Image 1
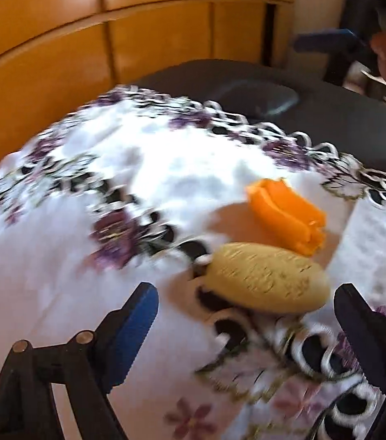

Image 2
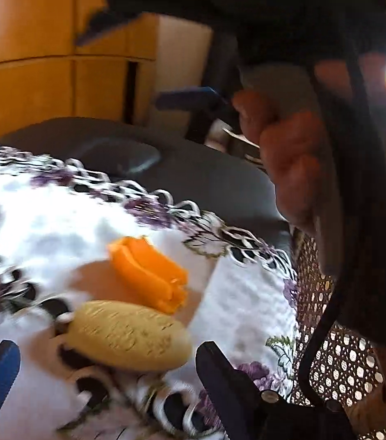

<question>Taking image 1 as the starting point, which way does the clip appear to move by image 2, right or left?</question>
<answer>Left</answer>
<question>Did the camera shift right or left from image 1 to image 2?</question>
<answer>Right</answer>
